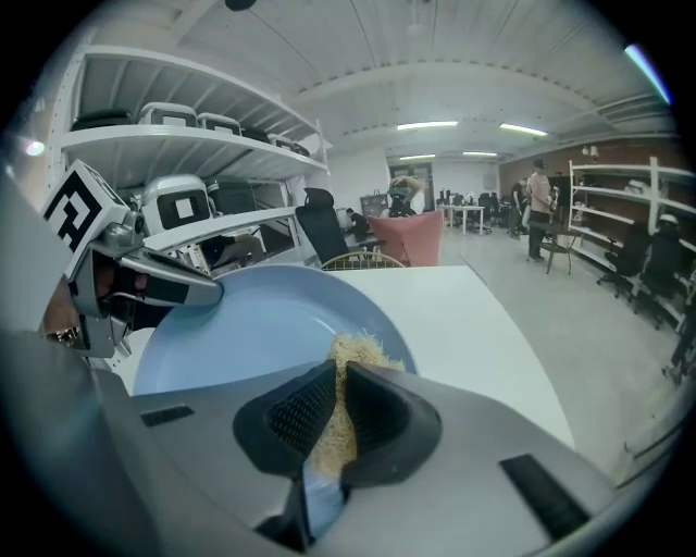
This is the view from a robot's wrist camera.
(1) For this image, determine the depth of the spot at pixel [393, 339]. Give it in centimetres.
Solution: Around 14.4 cm
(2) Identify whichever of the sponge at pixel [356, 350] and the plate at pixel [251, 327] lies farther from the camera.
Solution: The plate
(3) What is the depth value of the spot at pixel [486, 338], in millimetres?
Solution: Around 182 mm
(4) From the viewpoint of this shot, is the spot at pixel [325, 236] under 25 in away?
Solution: No
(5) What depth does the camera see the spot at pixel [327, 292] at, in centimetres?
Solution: Around 16.6 cm
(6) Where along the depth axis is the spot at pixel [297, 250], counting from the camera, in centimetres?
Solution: Around 173.1 cm
